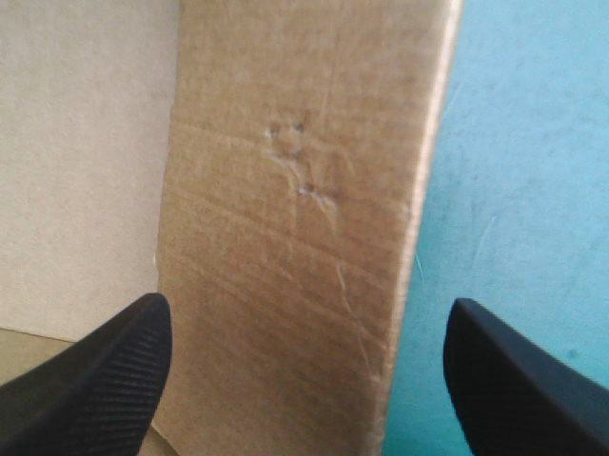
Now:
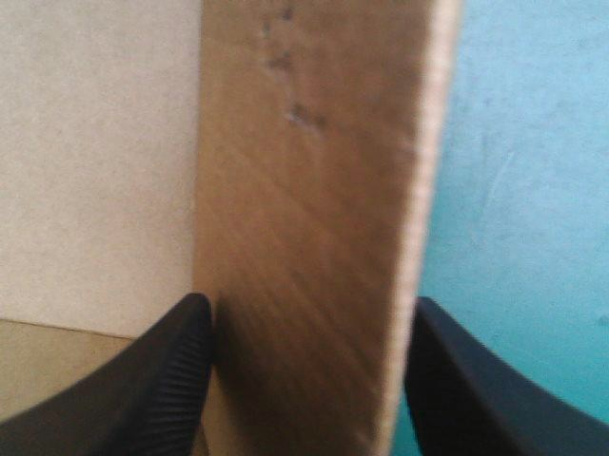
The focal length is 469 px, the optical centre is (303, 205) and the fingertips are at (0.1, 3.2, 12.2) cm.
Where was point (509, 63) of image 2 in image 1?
[492, 149]
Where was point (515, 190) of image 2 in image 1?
[497, 246]
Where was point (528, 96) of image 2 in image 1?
[505, 175]
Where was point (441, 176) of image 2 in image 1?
[438, 233]
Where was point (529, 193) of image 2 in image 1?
[508, 248]
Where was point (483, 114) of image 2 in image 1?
[472, 187]
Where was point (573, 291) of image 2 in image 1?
[546, 328]
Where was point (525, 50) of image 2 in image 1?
[504, 140]
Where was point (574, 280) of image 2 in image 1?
[546, 320]
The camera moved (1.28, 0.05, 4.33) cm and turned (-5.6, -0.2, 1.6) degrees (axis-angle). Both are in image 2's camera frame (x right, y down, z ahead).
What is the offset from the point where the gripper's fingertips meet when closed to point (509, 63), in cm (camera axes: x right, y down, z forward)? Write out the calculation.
Same point in image 1: (492, 149)
Lens distortion: small
Corrected for the turn = (492, 149) rotated by (5.6, 0.2, -1.6) degrees = (495, 96)
Shift in y = 96 - 63 = 33 px
Pixels from centre = 96 - 205 = -109 px
Depth = (focal length * move down - pixels from centre * move ahead) / shift = (469 * 0.05 - (-109) * 4.33) / 33 = (23.45 - (-471.97)) / 33 = 495.42 / 33 = 15.0 cm
Right of the camera = (x - centre x) * depth / focal length = (509 - 303) * 15.0 / 469 = 6.6 cm
Down from the camera = (y - centre y) * depth / focal length = (63 - 205) * 15.0 / 469 = -4.5 cm
From the fingertips = (right, down, depth) - fingertips = (6.6, -4.5, 15.0) - (0.1, 3.2, 12.2) = (6.5, -7.7, 2.8) cm
Between the fingers? no
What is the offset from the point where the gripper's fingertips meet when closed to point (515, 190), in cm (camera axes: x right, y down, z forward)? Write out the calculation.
Same point in image 1: (497, 246)
Lens distortion: small, but the parallax is too slight for a reliable depth
Estimated depth ≈ 15.6 cm
Right of the camera = (x - centre x) * depth / focal length = (515 - 303) * 15.6 / 469 = 7.1 cm
Down from the camera = (y - centre y) * depth / focal length = (190 - 205) * 15.6 / 469 = -0.5 cm
From the fingertips = (right, down, depth) - fingertips = (7.1, -0.5, 15.6) - (0.1, 3.2, 12.2) = (7.0, -3.7, 3.4) cm
Between the fingers? no
